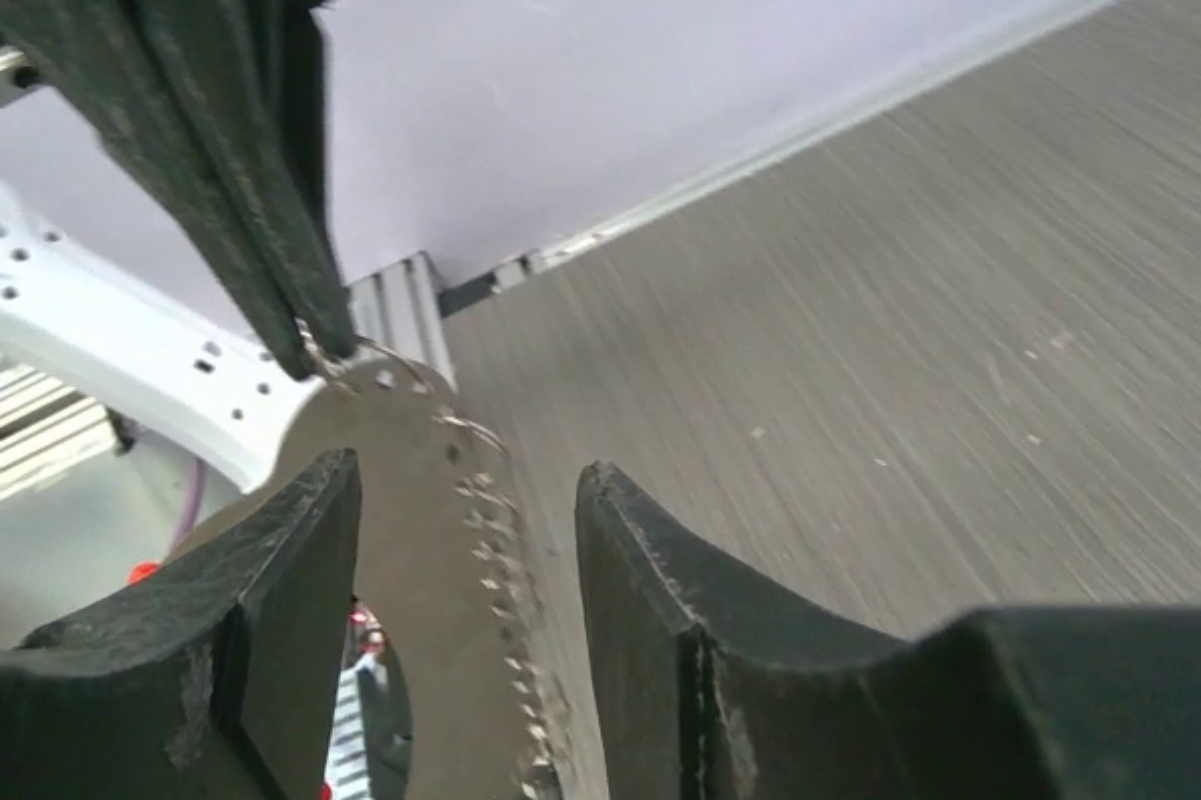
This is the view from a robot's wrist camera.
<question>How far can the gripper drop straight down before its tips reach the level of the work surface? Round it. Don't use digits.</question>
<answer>thirteen inches</answer>
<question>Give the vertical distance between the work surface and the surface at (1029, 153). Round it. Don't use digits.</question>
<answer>zero inches</answer>
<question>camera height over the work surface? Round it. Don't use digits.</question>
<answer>seventeen inches</answer>
